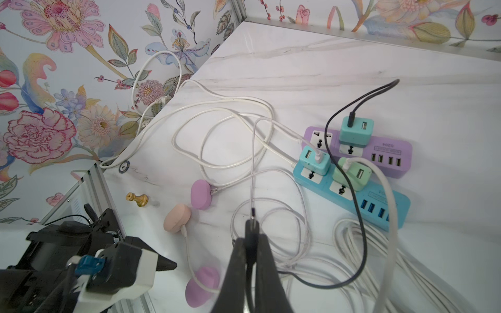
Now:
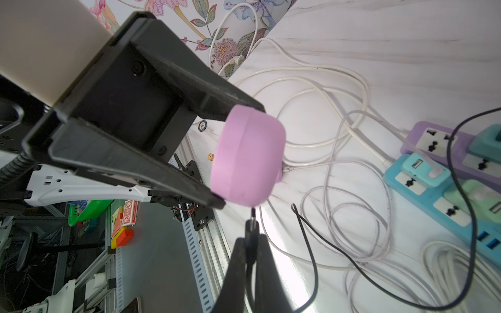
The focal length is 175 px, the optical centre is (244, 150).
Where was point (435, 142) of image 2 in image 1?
[320, 140]
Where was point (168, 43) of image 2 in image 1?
moved
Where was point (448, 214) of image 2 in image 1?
[340, 193]
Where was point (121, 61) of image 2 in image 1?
moved
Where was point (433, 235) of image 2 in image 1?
[337, 217]
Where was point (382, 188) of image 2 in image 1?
[295, 187]
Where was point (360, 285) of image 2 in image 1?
[294, 290]
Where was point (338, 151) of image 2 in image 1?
[258, 164]
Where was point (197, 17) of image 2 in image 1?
[116, 58]
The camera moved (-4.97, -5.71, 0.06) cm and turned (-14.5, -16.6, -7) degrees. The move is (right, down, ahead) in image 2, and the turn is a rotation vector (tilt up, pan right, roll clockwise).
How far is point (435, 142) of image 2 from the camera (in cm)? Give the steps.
In image 1: (320, 140)
Lens distortion: small
Corrected for the turn = (320, 140) rotated by (14.5, 16.6, 7) degrees = (401, 102)
Parallax in y = 102 - 142 = -40 px
Pixels from centre = 102 - 150 = -48 px
Depth = (focal length * move down - pixels from centre * move ahead) / parallax = (175 * (-5.71) - (-48) * 0.06) / (-40) = (-999.25 - (-2.88)) / (-40) = -996.37 / (-40) = 24.9 cm
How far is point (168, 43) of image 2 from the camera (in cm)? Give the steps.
In image 1: it moved, so can't triangulate
Depth: about 8.8 cm
